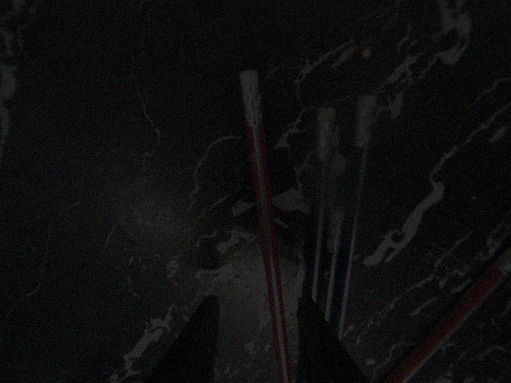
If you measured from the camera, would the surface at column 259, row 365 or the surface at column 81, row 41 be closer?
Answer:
The surface at column 81, row 41
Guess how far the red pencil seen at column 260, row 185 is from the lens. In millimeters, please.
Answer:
92 mm
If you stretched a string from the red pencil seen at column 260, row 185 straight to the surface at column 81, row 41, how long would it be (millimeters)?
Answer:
84 mm
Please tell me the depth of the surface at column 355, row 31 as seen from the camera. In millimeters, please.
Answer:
82 mm
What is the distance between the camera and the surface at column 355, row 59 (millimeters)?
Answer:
84 mm
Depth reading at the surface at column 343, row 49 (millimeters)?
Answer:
83 mm
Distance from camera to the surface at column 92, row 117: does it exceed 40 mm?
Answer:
Yes
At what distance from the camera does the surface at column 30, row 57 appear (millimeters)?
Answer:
80 mm
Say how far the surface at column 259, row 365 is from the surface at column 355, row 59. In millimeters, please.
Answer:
157 mm
